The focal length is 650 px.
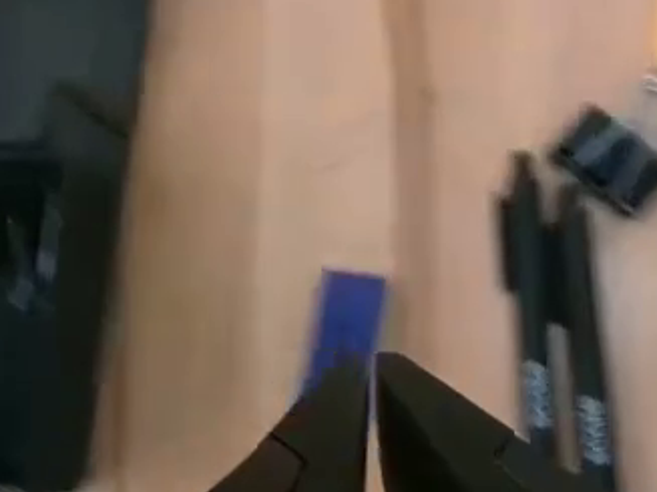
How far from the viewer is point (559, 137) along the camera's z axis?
0.682 feet

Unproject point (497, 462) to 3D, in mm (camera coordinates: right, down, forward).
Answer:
(18, 23, 68)

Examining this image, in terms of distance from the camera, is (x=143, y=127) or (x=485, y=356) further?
(x=143, y=127)

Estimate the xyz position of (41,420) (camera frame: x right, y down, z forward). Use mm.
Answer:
(-93, 57, 205)

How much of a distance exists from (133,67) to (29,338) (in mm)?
101

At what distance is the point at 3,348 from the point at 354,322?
119 millimetres

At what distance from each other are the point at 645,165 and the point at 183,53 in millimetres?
158

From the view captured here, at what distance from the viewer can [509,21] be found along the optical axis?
218 mm

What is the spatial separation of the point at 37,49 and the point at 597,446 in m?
0.232

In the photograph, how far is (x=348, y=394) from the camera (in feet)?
0.284

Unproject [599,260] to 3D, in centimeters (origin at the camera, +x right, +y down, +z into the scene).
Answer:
(8.3, 0.4, 20.1)

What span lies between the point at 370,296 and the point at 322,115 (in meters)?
0.064

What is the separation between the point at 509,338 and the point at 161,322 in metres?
0.113

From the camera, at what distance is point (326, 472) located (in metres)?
0.065

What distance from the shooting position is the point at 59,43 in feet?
0.781

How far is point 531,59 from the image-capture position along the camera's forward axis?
21.4 cm

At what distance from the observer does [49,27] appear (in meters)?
0.240

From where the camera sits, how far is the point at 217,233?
0.722ft

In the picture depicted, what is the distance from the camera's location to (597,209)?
0.203 metres
